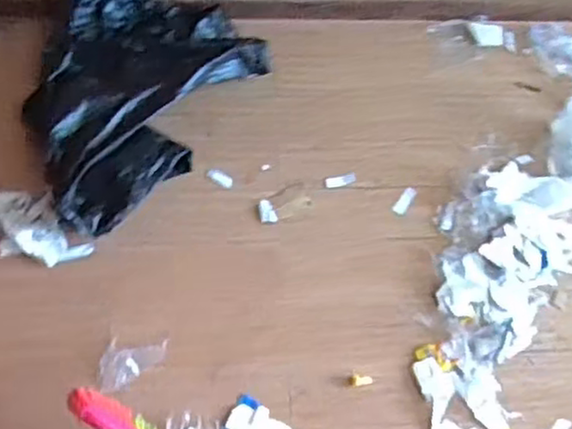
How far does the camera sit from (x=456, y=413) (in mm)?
1464

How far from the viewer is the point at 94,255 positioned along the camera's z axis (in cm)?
153.5

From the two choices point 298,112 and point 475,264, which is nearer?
point 475,264

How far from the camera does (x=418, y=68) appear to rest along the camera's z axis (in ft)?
6.225

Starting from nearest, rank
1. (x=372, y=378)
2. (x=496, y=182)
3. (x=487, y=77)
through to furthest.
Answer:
(x=372, y=378), (x=496, y=182), (x=487, y=77)

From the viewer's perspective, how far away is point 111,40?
1709mm

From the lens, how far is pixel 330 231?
63.82 inches

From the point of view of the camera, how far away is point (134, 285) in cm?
152.8

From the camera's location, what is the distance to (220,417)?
4.698 feet

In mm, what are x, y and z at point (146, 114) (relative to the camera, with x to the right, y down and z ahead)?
(-320, -231, 1573)

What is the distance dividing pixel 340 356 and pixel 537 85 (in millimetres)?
865

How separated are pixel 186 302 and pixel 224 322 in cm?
9.6

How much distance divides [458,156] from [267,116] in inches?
20.87

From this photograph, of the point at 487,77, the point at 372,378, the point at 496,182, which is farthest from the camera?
the point at 487,77

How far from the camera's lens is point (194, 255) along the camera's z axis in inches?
61.54

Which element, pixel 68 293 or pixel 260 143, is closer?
pixel 68 293

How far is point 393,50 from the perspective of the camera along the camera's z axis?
6.283 ft

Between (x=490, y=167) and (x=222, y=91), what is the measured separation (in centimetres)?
73.8

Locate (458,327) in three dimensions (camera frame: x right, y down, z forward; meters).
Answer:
(0.378, 0.246, 1.519)

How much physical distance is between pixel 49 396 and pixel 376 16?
51.90 inches

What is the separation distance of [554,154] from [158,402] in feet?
3.566

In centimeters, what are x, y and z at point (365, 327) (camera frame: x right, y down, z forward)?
(17.6, 24.8, 153.3)

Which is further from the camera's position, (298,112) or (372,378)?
(298,112)
